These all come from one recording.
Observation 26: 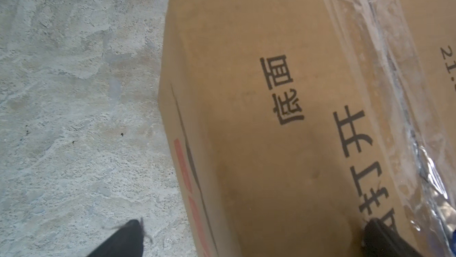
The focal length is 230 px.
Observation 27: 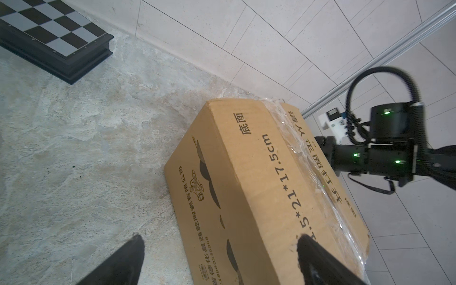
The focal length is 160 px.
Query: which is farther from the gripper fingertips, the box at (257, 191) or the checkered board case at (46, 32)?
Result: The checkered board case
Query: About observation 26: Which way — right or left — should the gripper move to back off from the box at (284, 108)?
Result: Left
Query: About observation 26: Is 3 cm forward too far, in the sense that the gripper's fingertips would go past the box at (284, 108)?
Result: Yes
